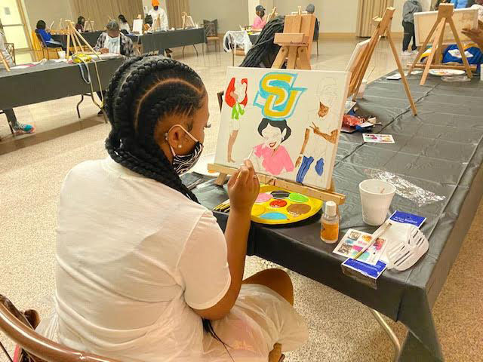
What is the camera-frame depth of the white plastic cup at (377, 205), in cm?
106.0
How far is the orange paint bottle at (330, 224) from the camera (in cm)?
100.3
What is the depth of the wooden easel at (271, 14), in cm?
649.6
